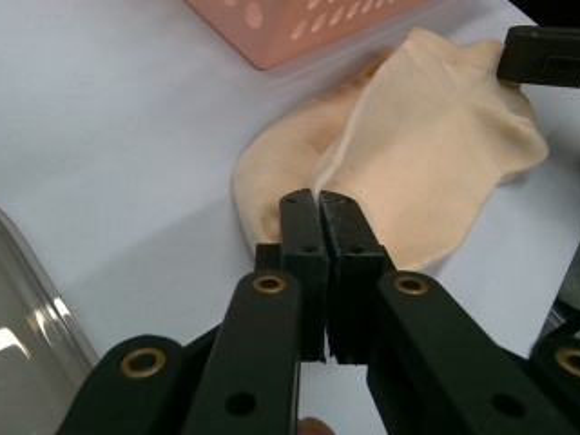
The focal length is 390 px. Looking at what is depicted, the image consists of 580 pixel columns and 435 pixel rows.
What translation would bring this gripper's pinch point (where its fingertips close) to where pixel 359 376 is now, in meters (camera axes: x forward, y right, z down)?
(0.013, 0.016, 0.048)

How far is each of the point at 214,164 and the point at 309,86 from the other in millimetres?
73

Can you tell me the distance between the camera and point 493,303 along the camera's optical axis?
0.545 ft

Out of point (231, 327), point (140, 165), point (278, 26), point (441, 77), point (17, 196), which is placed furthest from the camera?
point (441, 77)

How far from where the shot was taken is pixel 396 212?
0.16 m

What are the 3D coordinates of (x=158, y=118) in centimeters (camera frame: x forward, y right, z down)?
(14.6, -4.9, -3.7)

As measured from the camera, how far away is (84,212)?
0.12 metres

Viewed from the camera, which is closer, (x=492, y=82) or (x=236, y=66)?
(x=236, y=66)

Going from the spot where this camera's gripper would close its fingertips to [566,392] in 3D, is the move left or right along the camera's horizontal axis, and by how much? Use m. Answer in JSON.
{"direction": "right", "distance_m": 0.031}

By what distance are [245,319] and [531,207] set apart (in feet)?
0.67

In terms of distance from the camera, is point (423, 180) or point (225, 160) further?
point (423, 180)

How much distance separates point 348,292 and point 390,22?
0.764 feet

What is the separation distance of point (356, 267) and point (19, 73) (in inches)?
5.26

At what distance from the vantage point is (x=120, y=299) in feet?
0.36

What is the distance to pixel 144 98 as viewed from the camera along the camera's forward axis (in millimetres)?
148

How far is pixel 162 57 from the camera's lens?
0.16 meters

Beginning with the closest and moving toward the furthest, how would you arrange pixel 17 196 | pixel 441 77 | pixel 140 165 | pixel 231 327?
pixel 231 327 → pixel 17 196 → pixel 140 165 → pixel 441 77

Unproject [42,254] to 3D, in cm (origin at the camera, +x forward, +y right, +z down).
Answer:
(10.6, -6.9, 1.0)

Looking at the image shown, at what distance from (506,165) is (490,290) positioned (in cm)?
7.2

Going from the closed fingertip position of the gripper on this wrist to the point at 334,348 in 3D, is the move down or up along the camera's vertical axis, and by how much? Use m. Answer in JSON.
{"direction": "down", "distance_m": 0.026}

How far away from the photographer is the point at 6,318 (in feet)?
0.30

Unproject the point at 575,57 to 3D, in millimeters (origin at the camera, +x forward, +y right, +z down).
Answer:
(195, 138, -78)

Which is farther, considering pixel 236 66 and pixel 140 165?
pixel 236 66

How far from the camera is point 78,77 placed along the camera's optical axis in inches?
5.55

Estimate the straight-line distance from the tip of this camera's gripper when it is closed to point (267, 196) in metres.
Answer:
0.02

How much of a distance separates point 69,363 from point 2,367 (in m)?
0.01

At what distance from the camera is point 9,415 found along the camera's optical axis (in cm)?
8.4
